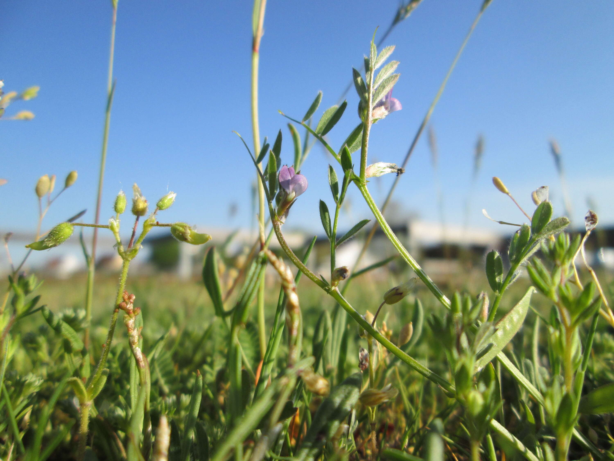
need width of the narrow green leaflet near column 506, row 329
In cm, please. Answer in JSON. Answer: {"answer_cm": 0.3}
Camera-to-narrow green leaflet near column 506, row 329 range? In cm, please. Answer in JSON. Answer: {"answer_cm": 7.3}
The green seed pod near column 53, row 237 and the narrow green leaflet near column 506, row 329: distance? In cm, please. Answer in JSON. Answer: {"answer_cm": 7.3}
